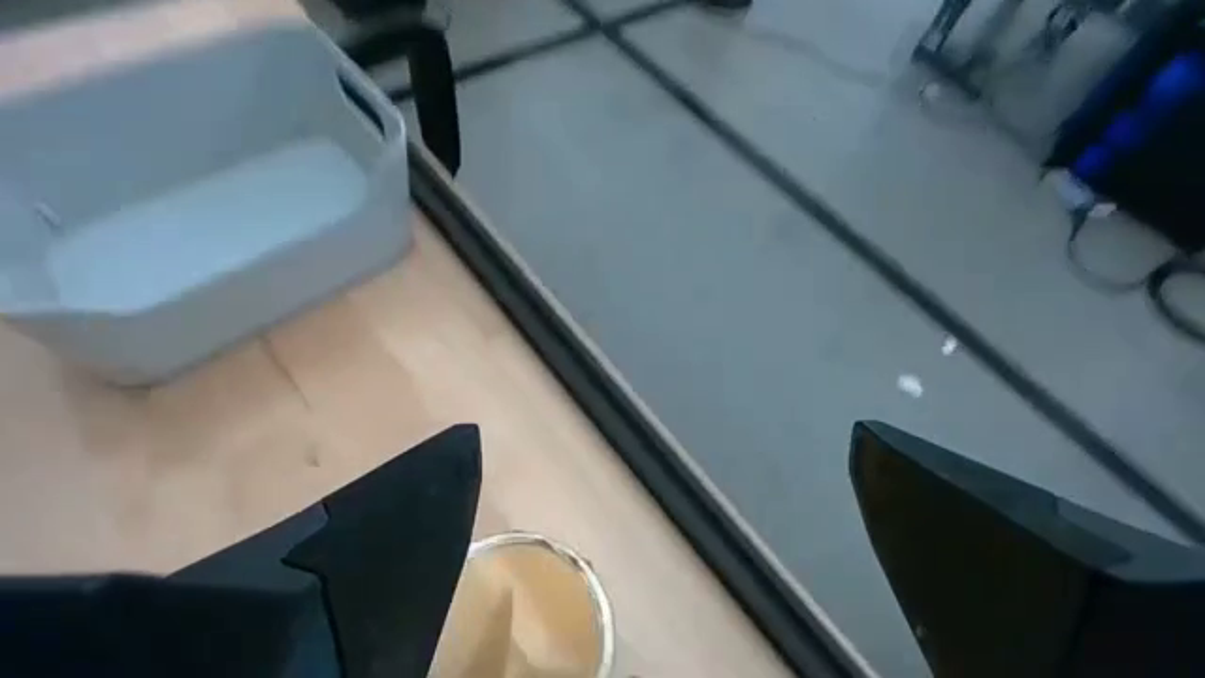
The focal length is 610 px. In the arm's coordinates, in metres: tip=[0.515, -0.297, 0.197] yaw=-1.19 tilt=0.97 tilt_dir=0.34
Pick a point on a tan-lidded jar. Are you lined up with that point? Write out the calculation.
Tan-lidded jar: at (533, 601)
Spot straight below the gripper: (603, 634)
Error right in the picture ≈ -0.027 m
Error up in the picture ≈ -0.009 m (measured in the arm's xy plane; from this camera angle, the point appears above the landing spot)
Picture right, in the arm's axes = (cos(yaw), sin(yaw)) = (cos(-1.19), sin(-1.19)) = (0.372, -0.928)
Picture up, in the arm's axes = (-sin(yaw), cos(yaw)) = (0.928, 0.372)
Move = error right * picture right + error up * picture up = -0.027 * (0.372, -0.928) + (-0.009) * (0.928, 0.372) = (-0.018, 0.022) m
New position = tip + move = (0.515, -0.297) + (-0.018, 0.022) = (0.497, -0.275) m
Length of the move = sqrt((-0.018)^2 + 0.022^2) = 0.028 m
Lined up (within 0.02 m)? 0.028 >= 0.02, so no
